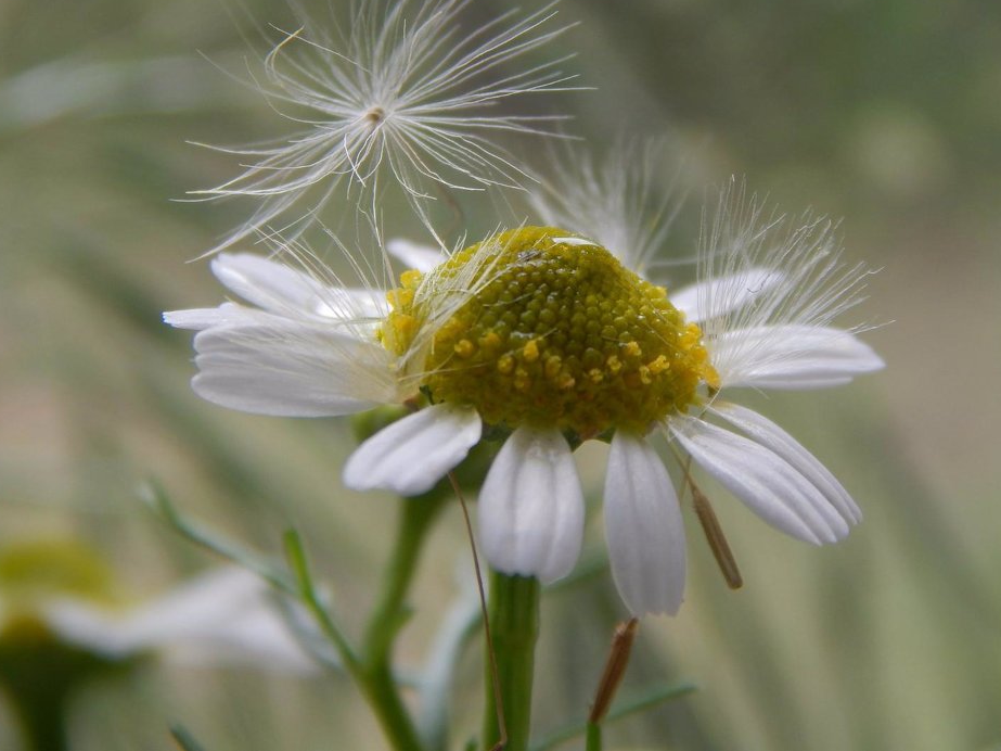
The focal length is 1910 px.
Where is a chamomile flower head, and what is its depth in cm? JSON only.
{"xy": [563, 381], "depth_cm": 4.9}
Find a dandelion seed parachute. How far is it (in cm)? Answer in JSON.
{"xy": [396, 96], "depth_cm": 5.6}
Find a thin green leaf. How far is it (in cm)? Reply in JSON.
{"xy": [215, 539], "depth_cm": 5.7}
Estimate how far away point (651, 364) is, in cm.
5.0
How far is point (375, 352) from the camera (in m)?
0.051
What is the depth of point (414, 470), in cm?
4.5
